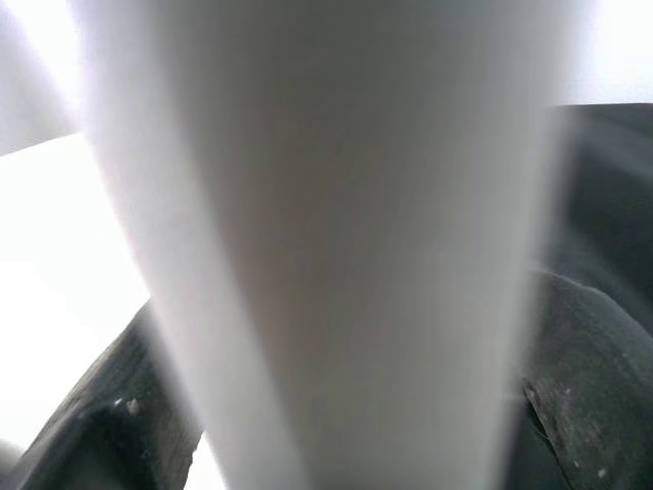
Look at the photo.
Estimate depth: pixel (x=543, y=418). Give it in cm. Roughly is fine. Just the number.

7

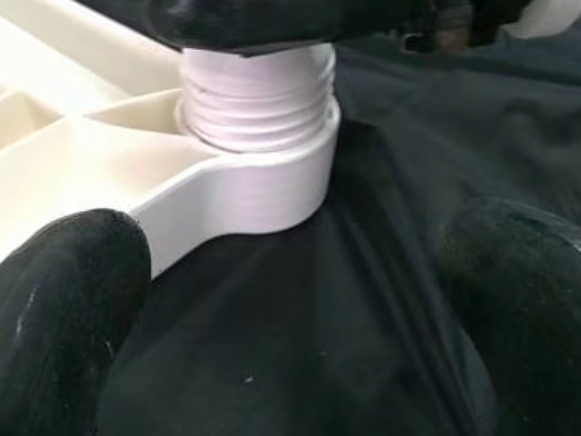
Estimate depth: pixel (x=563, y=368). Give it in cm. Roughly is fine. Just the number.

7

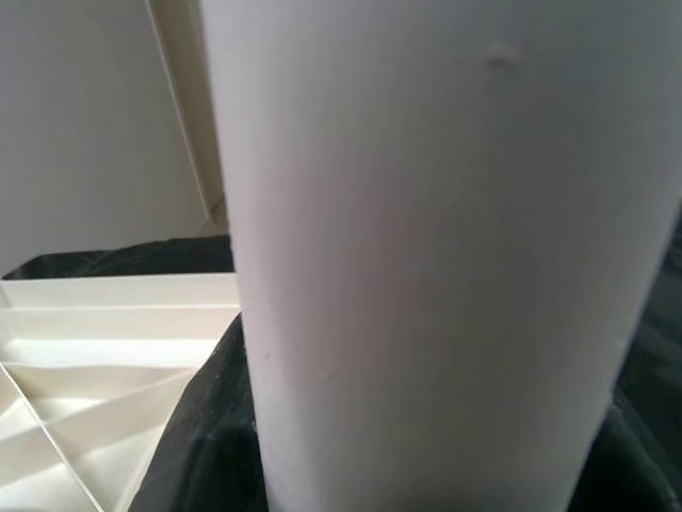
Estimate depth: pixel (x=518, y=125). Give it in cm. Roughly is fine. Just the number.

4

